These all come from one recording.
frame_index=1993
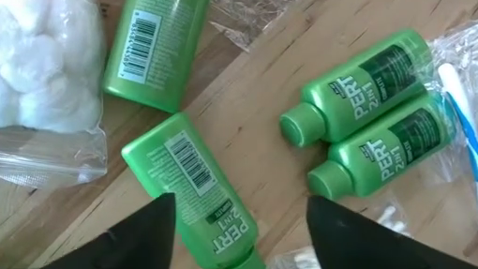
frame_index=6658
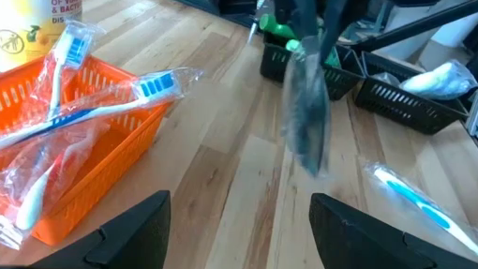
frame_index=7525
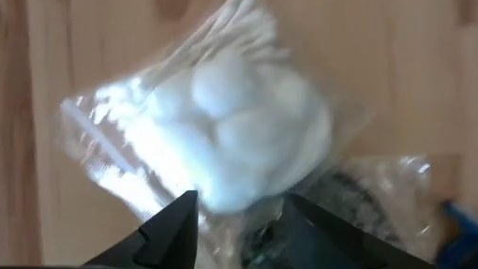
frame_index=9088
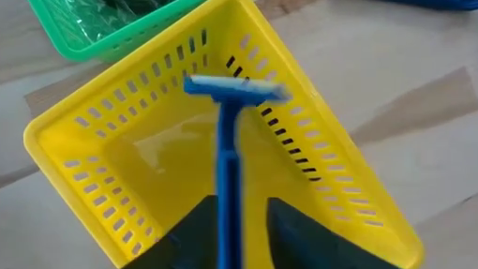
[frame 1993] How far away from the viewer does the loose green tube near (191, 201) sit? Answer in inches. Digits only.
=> 6
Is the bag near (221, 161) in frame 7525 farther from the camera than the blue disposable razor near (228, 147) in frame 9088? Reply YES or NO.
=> YES
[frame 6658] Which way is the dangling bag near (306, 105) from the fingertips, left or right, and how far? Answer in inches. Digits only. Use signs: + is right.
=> 2
